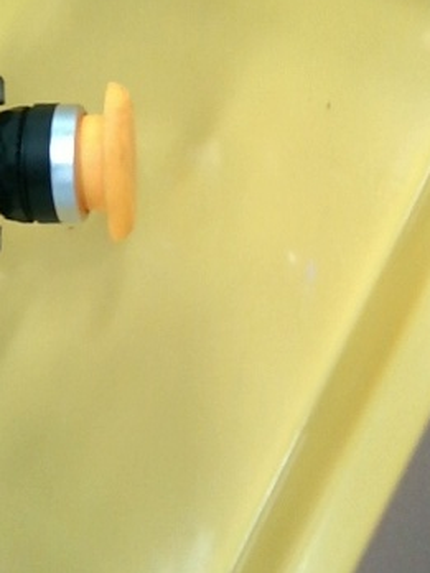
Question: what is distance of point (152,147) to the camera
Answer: around 0.200 m

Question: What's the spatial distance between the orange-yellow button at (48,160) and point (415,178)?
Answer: around 0.105 m

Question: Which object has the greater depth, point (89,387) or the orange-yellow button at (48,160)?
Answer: point (89,387)

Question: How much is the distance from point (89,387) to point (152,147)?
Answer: around 0.079 m

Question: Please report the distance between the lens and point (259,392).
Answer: around 0.194 m

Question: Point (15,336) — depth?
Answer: around 0.209 m

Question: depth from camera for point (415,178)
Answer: around 0.185 m

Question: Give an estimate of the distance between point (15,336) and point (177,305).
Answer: around 0.055 m

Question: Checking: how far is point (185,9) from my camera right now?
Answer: around 0.198 m

